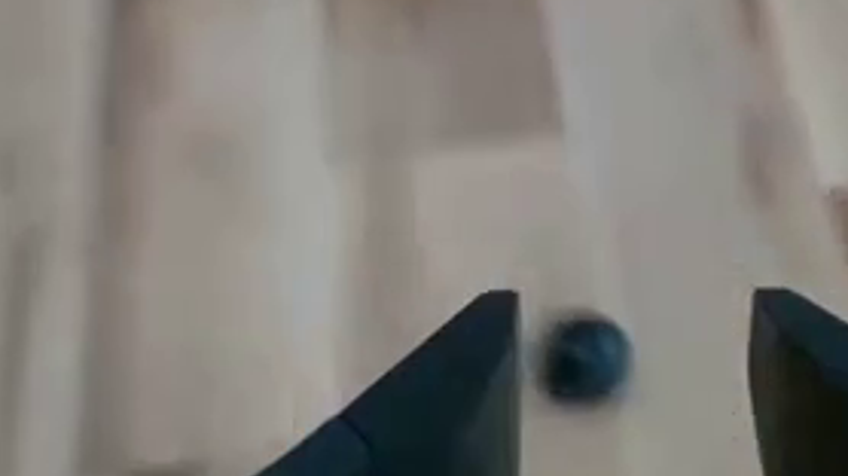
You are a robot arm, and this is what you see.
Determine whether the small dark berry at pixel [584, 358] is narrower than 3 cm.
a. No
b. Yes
b
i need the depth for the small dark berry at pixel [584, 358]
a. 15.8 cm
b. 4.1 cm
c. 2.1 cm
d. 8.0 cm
a
